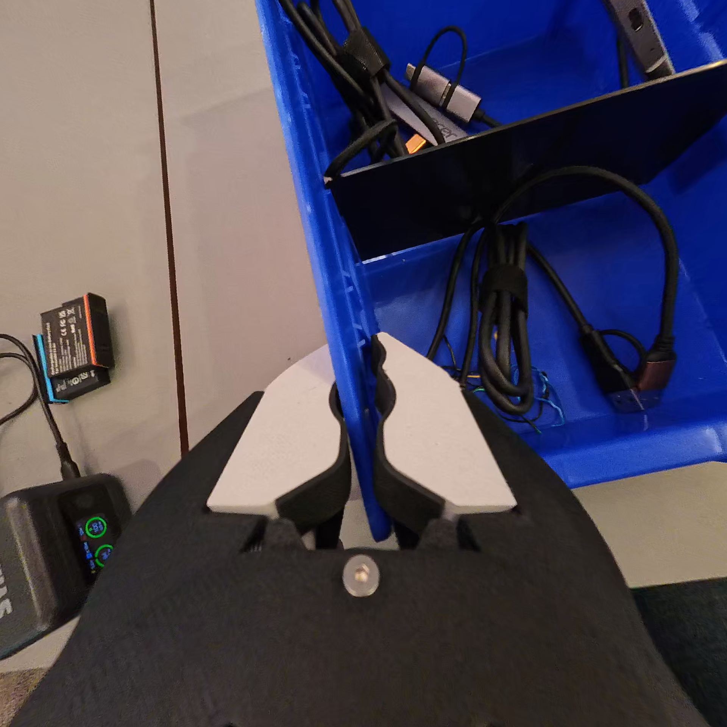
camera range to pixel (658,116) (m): 0.133
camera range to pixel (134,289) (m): 0.240
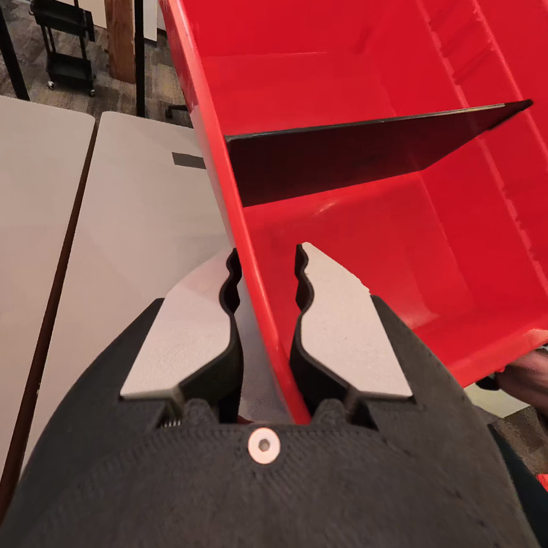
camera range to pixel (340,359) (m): 0.071
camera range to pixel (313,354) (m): 0.072
